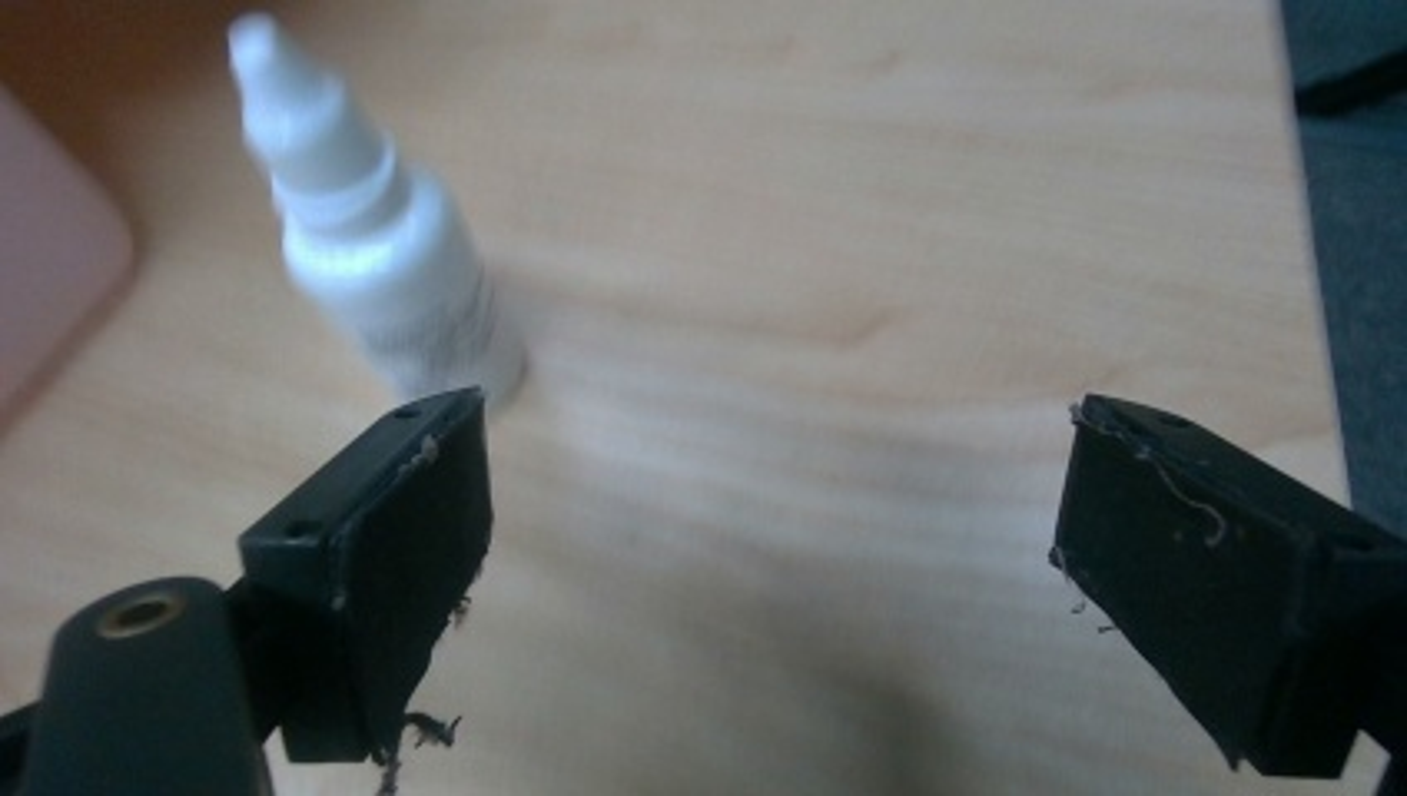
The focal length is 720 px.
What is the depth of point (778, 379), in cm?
16.1
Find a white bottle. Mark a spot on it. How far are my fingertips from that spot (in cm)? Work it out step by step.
Where the fingertips would meet: pixel (758, 452), depth: about 11.2 cm
White bottle: pixel (379, 247), depth: about 11.8 cm
Forward = object depth - fingertip depth = 11.8 - 11.2 = 0.6 cm
Right of the fingertips: about -6.2 cm
Down from the fingertips: about -3.3 cm
Total distance = sqrt(forward^2 + right^2 + down^2) = sqrt(0.6^2 + (-6.2)^2 + (-3.3)^2) = 7.0 cm
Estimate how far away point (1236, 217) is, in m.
0.177
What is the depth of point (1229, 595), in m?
0.070
